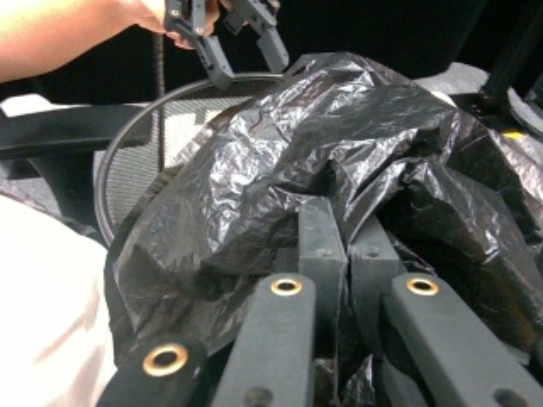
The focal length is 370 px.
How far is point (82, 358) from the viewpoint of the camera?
42.6 centimetres

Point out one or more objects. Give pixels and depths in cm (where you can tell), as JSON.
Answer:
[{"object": "office chair armrest", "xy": [50, 138], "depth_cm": 58.4}, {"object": "bag", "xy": [280, 143]}]

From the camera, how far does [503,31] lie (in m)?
1.564

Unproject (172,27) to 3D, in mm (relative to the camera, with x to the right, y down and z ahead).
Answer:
(-84, -149, 319)

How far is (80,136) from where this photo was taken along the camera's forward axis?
58.4 cm

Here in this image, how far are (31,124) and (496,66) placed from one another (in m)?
1.748

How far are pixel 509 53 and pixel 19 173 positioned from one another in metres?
2.014

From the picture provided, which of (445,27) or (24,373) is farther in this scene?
(445,27)

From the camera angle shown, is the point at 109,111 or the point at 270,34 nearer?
the point at 270,34

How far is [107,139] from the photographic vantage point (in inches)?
23.01

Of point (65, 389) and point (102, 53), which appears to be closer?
point (65, 389)

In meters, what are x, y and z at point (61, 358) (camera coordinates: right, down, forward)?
(-0.221, 0.164, 0.406)

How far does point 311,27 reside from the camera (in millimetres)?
1332

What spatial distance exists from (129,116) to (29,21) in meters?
0.183

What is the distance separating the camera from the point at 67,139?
582 millimetres

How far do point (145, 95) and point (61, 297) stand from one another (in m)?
1.225

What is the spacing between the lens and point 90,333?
445 millimetres

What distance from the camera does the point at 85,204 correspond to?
2.380ft
